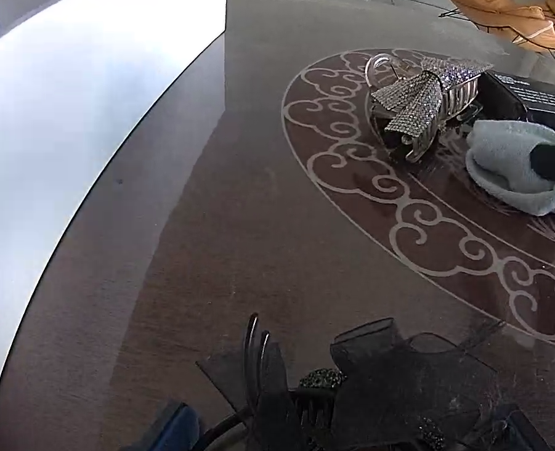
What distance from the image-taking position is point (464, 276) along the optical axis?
15.6 centimetres

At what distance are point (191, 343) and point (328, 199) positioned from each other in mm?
94

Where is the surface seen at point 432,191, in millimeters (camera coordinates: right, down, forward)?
(82, -21, 194)

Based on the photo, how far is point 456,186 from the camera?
198 millimetres

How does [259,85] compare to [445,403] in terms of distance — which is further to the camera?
[259,85]

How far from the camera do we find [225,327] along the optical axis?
0.138 meters

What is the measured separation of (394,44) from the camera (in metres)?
0.352

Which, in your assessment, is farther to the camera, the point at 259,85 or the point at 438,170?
the point at 259,85

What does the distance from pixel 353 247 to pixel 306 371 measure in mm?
61

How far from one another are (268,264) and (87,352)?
3.24 inches

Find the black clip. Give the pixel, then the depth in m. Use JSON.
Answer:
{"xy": [380, 418], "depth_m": 0.089}

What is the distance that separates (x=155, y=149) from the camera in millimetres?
211

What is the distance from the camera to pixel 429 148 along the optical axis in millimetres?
222

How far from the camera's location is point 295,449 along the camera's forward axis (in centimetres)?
9.5

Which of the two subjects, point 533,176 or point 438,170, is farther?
point 438,170

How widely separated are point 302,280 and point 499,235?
0.109 m

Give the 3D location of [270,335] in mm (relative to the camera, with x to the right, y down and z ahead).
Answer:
(-3, 40, 136)

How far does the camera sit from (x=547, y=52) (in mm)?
1466
